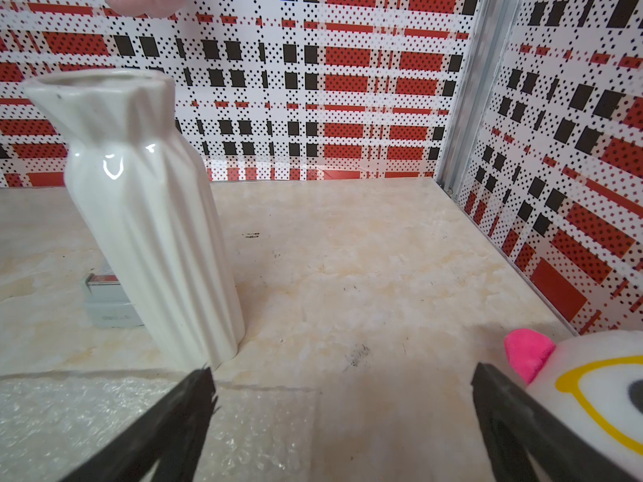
Follow the gripper's pointing line: does it get within 2 inches of the vase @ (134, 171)? Answer: no
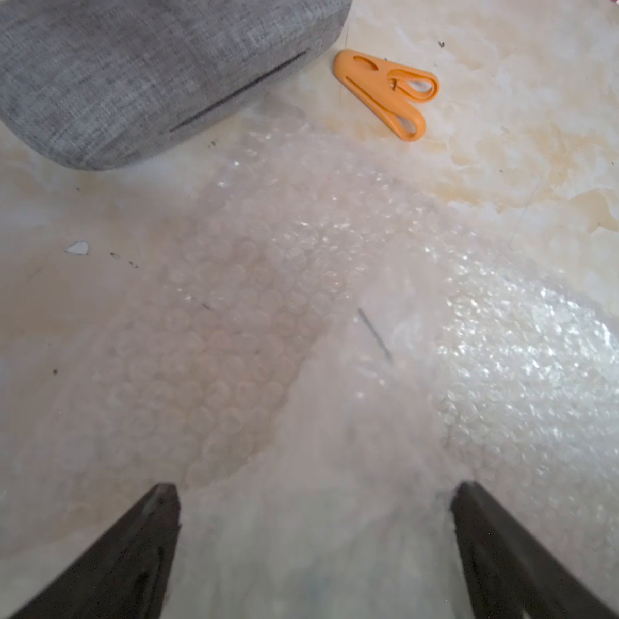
Follow the gripper's pointing line: does it get within 2 inches of the bubble wrap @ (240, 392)? Answer: yes
